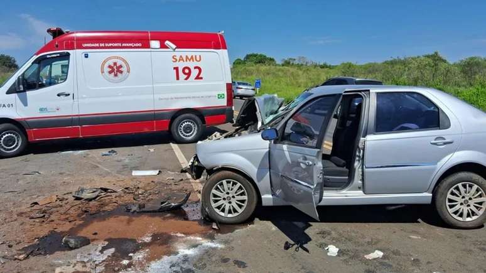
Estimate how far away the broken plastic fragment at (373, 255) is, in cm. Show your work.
Edges: (364, 256), (383, 253)
Real size ~ 19.9 cm
Size in the image = sqrt((383 - 364)**2 + (256 - 253)**2) = 19 px
Focal length ~ 390 px
Distance = focal length * real size / size in the image = 390 * 19.9 / 19 = 408.5 cm
